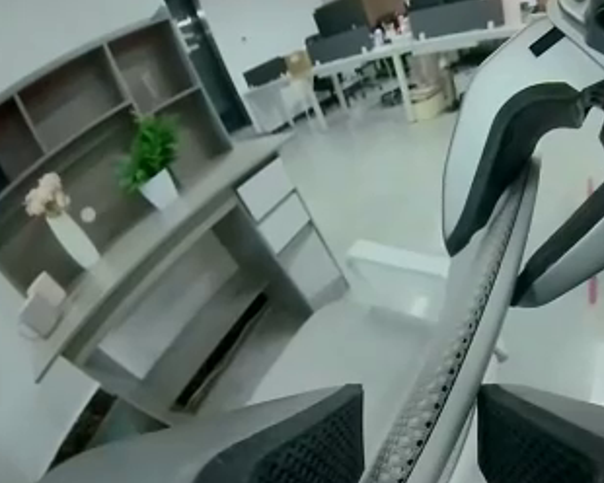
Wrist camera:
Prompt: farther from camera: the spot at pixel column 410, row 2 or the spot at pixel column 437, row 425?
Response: spot at pixel column 410, row 2

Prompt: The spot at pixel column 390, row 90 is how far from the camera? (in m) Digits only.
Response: 3.88

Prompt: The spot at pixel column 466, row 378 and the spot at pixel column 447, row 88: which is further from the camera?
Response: spot at pixel column 447, row 88

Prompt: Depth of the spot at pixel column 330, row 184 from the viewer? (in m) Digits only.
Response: 2.36

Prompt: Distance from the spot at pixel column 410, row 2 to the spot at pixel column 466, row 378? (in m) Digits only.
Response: 2.96

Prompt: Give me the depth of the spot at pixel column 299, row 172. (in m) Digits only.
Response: 2.85

